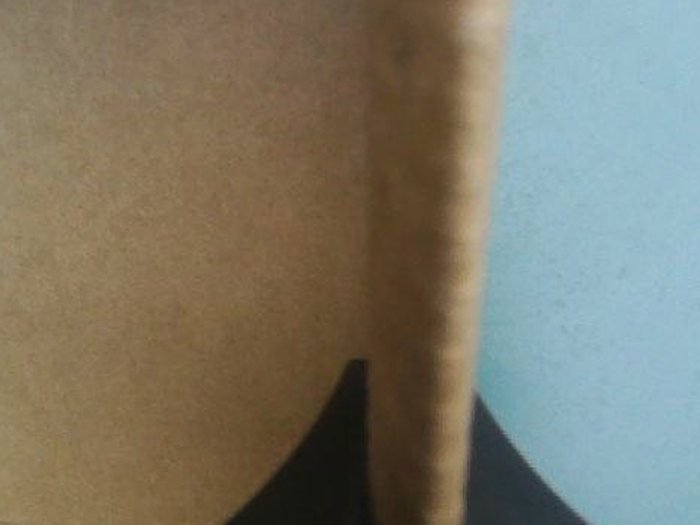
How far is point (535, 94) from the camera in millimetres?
349

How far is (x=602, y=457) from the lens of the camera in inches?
13.12

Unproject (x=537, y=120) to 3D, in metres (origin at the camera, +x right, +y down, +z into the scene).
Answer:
(0.089, -0.068, 0.348)

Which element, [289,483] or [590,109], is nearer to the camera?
[289,483]

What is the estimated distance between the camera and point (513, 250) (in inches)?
13.58

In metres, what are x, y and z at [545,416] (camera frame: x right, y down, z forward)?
(0.088, 0.069, 0.337)

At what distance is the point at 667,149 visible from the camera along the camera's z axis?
341mm

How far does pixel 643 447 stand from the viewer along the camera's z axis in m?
0.33

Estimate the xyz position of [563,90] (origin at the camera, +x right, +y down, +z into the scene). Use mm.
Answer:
(102, -82, 348)

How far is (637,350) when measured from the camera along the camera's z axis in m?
0.34

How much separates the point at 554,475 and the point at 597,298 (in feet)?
0.27

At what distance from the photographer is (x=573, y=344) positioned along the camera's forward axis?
1.111 ft

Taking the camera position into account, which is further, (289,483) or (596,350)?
(596,350)

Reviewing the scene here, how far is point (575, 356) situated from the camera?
338 mm

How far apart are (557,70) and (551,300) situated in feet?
0.36

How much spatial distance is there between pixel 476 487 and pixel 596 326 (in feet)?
0.90

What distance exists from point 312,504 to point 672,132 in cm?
31.5

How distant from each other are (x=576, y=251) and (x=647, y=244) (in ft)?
0.11

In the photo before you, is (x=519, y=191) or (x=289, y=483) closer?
(x=289, y=483)

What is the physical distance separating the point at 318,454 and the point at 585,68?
0.999 feet

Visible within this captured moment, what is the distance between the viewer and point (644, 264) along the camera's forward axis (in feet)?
1.11
